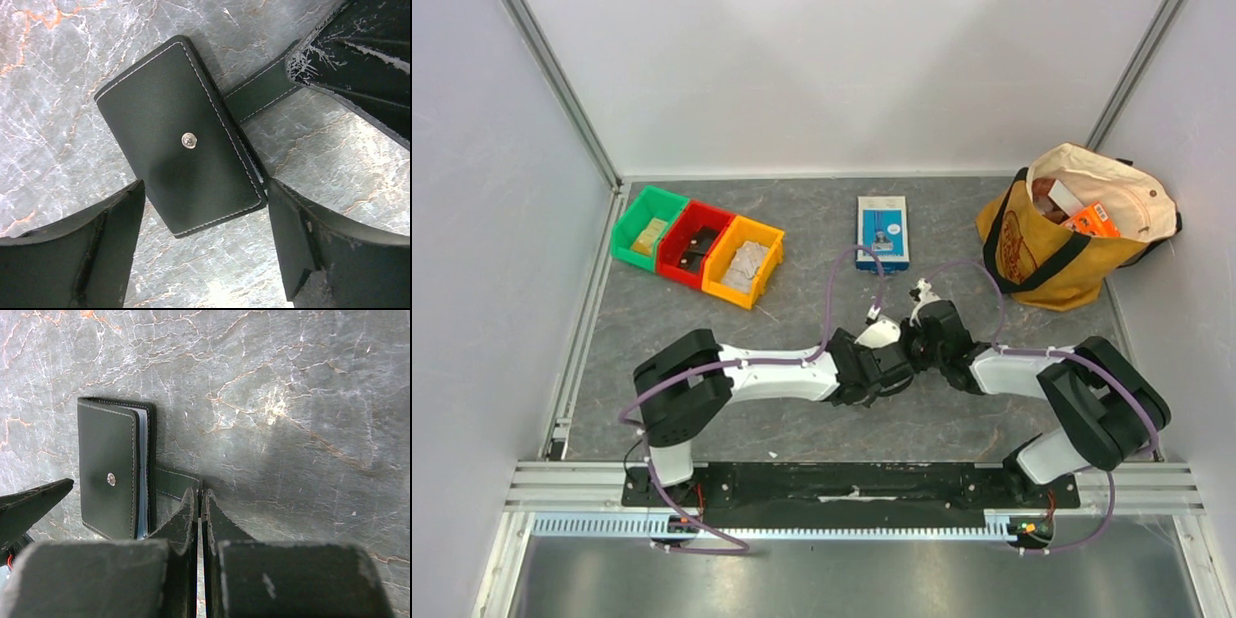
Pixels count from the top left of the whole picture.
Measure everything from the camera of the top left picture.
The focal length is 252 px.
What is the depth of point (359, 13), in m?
0.08
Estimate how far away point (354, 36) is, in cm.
8.6
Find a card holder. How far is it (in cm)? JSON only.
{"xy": [173, 128], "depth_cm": 14.4}
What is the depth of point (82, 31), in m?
0.17
